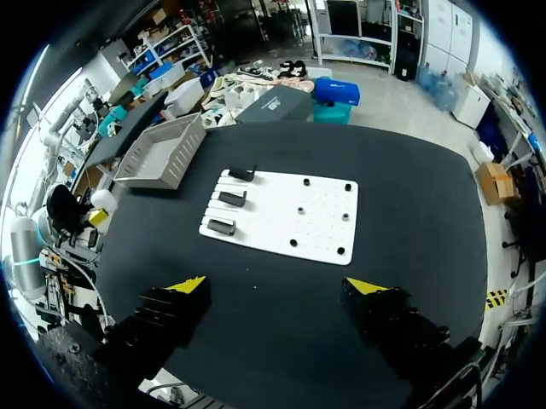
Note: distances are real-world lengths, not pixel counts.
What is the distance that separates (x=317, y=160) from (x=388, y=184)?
0.528 ft

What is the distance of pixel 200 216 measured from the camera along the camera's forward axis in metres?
0.379

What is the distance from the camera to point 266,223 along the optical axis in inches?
12.95

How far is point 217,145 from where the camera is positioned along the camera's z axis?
468 millimetres

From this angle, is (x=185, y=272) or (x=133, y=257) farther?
(x=133, y=257)

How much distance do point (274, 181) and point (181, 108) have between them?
1546mm

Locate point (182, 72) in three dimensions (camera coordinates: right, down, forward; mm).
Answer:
(-1353, -2043, 1726)

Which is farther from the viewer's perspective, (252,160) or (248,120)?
(248,120)

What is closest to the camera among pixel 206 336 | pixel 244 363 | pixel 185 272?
pixel 244 363

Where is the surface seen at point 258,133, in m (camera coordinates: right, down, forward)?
(-0.048, -0.218, 0.450)

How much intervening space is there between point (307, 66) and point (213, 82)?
5.530 ft

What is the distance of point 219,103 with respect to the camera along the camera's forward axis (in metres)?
0.936

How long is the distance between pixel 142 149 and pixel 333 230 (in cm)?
74.6

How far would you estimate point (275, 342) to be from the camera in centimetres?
24.8

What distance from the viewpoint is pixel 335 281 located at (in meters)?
0.270

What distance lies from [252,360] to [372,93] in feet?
8.111

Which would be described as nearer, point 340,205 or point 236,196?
point 340,205

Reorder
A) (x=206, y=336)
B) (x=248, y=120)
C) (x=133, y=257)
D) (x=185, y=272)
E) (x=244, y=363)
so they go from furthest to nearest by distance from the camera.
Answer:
1. (x=248, y=120)
2. (x=133, y=257)
3. (x=185, y=272)
4. (x=206, y=336)
5. (x=244, y=363)

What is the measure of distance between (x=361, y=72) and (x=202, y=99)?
223.6 cm

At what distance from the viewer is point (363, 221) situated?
29.8 cm

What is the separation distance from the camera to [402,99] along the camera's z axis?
1.462m

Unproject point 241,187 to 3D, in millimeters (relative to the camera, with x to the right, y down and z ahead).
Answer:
(-74, -57, 374)

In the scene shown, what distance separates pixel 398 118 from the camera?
4.408ft
